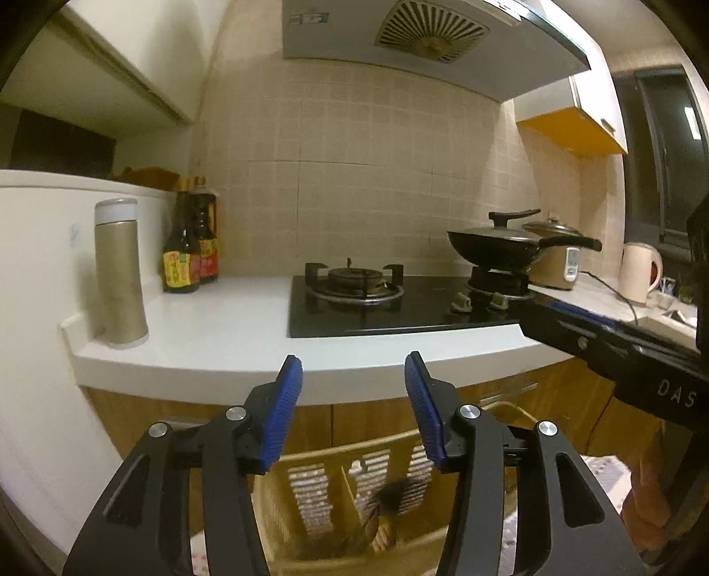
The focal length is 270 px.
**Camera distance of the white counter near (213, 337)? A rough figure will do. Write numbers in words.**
thirty-five centimetres

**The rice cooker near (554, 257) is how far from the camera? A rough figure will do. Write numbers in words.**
seventy-eight centimetres

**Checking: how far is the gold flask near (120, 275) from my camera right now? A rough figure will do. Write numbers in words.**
twenty-six centimetres

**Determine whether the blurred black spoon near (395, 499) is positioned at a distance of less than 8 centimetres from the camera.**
no

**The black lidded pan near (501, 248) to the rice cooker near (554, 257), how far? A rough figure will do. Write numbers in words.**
forty-two centimetres

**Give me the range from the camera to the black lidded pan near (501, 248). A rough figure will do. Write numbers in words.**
fifty-eight centimetres

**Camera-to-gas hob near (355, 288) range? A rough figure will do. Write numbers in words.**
fifty-eight centimetres

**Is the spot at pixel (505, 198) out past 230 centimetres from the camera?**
no

